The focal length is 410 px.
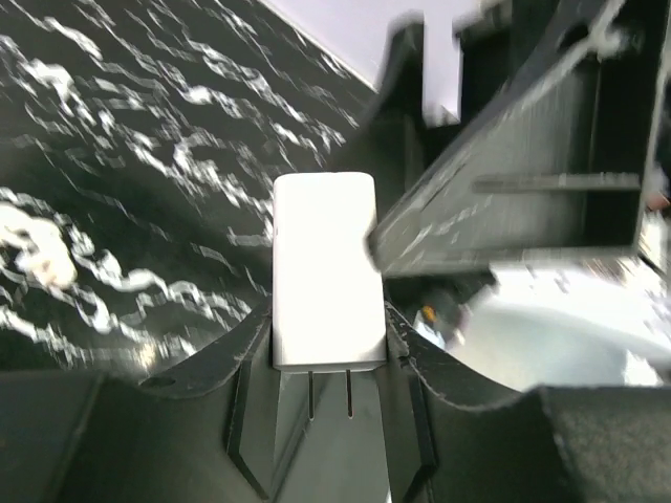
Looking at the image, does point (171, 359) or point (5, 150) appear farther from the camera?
point (5, 150)

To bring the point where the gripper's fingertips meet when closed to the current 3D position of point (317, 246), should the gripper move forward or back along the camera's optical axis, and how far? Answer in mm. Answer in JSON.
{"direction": "back", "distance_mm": 34}

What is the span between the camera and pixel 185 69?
461 millimetres

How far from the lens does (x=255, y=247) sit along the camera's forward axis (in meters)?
0.445

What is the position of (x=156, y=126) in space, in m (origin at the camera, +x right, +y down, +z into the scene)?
(-0.191, -0.137, 0.430)

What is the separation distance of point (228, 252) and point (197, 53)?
0.241 metres

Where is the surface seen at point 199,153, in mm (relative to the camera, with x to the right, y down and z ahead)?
(-150, -111, 444)

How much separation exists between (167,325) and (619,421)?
0.397 m

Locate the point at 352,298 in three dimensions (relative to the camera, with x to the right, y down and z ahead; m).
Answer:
(0.004, 0.012, 0.111)

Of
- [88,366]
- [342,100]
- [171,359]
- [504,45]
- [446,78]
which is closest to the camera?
[171,359]

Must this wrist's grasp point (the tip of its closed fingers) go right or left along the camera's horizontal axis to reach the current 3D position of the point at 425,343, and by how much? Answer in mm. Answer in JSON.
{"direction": "right", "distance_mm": 24}

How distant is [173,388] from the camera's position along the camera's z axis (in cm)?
7.0

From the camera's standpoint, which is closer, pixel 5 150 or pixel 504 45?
pixel 504 45

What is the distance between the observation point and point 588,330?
1.228ft

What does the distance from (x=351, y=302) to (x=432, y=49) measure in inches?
22.18

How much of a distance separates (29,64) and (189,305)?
0.910 feet

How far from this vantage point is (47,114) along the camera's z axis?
15.16 inches

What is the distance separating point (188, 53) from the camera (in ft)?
1.536

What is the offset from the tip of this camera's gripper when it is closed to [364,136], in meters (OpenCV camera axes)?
(0.015, -0.078, 0.052)

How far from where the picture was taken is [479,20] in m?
0.180

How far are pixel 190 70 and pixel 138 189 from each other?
0.523 feet

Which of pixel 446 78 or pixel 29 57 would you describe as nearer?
pixel 29 57

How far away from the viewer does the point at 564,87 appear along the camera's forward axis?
0.116 meters

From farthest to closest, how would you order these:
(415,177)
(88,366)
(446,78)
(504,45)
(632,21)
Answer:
(446,78) → (88,366) → (415,177) → (504,45) → (632,21)

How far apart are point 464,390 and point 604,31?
10.1 cm

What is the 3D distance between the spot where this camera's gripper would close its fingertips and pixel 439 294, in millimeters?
256

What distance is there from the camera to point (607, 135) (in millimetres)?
121
